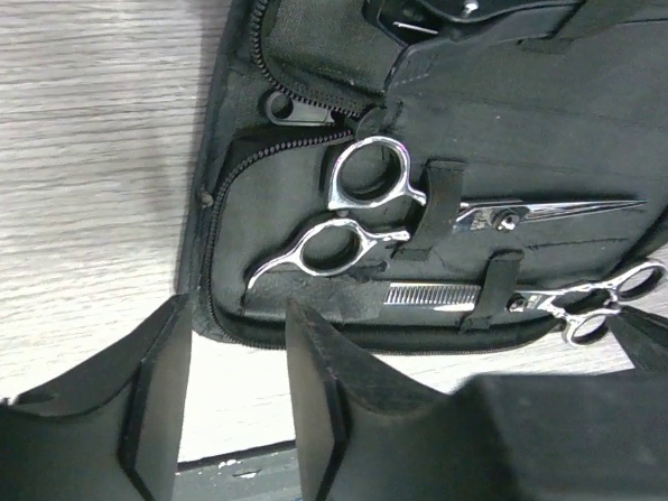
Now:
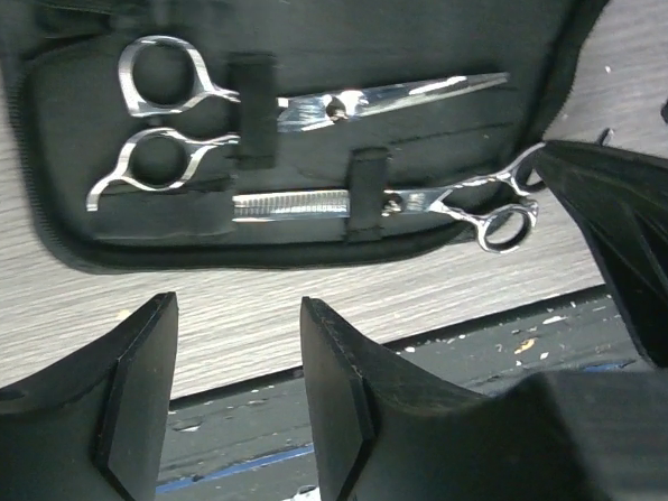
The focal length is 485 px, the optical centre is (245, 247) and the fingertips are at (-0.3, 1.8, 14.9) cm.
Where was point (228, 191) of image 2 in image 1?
[377, 278]
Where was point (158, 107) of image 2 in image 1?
[352, 200]
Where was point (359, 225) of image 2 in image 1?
[476, 315]
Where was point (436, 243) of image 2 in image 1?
[533, 336]
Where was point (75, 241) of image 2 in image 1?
[220, 311]
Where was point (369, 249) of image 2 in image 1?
[479, 338]
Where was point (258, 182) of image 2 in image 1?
[407, 272]
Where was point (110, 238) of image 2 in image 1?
[255, 313]
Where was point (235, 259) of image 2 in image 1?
[363, 339]
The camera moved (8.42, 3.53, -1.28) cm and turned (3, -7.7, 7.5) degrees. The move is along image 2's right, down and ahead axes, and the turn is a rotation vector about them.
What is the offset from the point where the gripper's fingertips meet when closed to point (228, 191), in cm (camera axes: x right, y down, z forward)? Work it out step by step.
In image 1: (377, 278)
Lens distortion: small
Without the rotation = (377, 278) rotated by (-3, 7.7, -7.5) degrees = (455, 283)
Parallax in x = 455 - 228 = 227 px
Pixels from centre = 455 - 245 = 210 px
Depth = (focal length · move right - pixels from centre · move ahead) / parallax = (485 · 8.42 - 210 · (-1.28)) / 227 = (4083.7 - (-268.8)) / 227 = 4352.5 / 227 = 19.2 cm
Right of the camera = (x - centre x) · depth / focal length = (228 - 245) · 19.2 / 485 = -0.7 cm
Down from the camera = (y - centre y) · depth / focal length = (191 - 247) · 19.2 / 485 = -2.2 cm
From the fingertips = (right, down, depth) - fingertips = (-0.7, -2.2, 19.2) - (-0.3, 1.8, 14.9) = (-0.4, -4.0, 4.3) cm
Between the fingers? no
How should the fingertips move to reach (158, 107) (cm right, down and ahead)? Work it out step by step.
In image 1: (352, 200)
Lens distortion: small
Without the rotation = (352, 200) rotated by (-3, 7.7, -7.5) degrees = (416, 206)
Parallax in x = 416 - 158 = 258 px
Pixels from centre = 416 - 245 = 171 px
Depth = (focal length · move right - pixels from centre · move ahead) / parallax = (485 · 8.42 - 171 · (-1.28)) / 258 = (4083.7 - (-218.88)) / 258 = 4302.58 / 258 = 16.7 cm
Right of the camera = (x - centre x) · depth / focal length = (158 - 245) · 16.7 / 485 = -3.0 cm
Down from the camera = (y - centre y) · depth / focal length = (107 - 247) · 16.7 / 485 = -4.8 cm
From the fingertips = (right, down, depth) - fingertips = (-3.0, -4.8, 16.7) - (-0.3, 1.8, 14.9) = (-2.7, -6.6, 1.8) cm
Between the fingers? no
